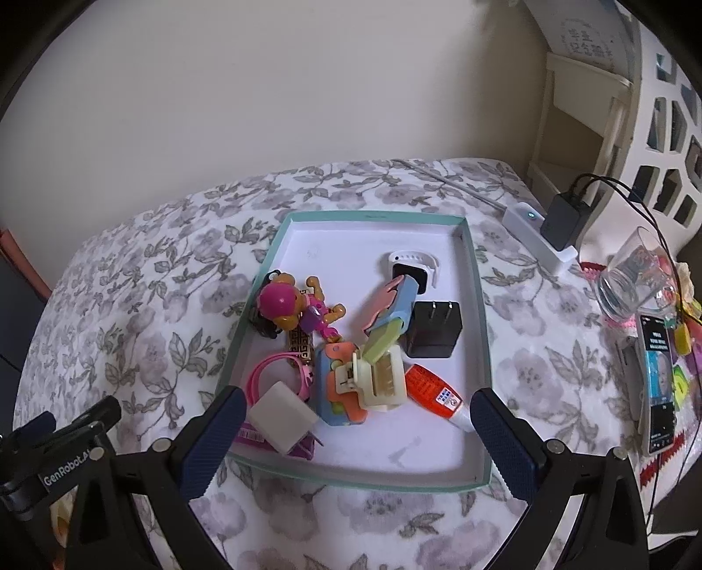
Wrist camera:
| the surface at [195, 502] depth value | 176 millimeters |
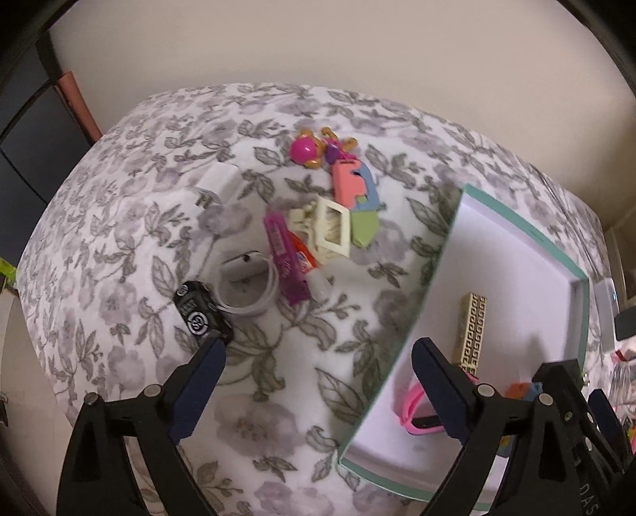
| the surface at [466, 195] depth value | 233 millimeters |
